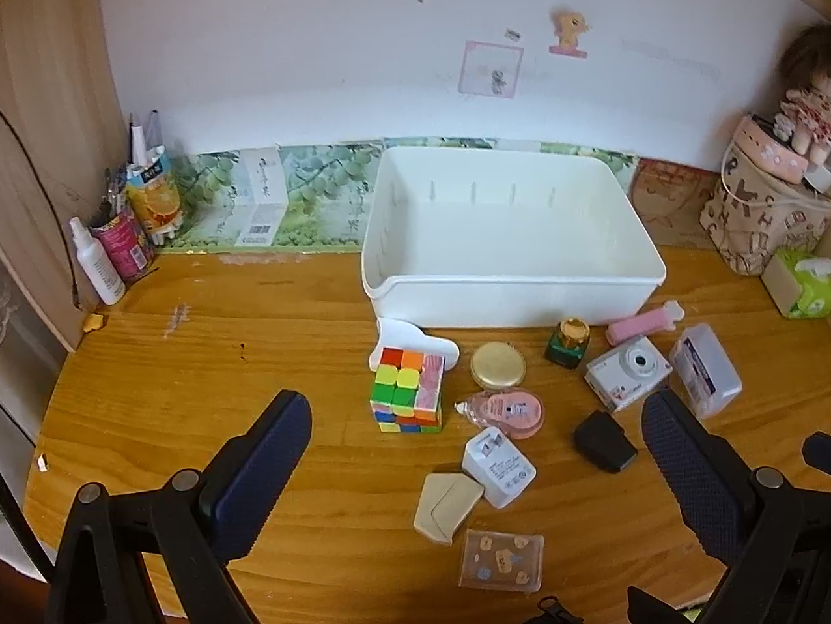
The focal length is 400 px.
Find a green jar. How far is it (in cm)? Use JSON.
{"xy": [568, 343], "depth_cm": 38.2}
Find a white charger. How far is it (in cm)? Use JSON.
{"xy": [498, 467], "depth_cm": 27.1}
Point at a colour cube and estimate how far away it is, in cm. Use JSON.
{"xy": [407, 389], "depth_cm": 31.0}
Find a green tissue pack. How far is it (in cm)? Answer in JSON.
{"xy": [804, 283], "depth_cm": 44.3}
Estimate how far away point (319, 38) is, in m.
0.39
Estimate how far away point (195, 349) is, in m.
0.37
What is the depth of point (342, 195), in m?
0.56
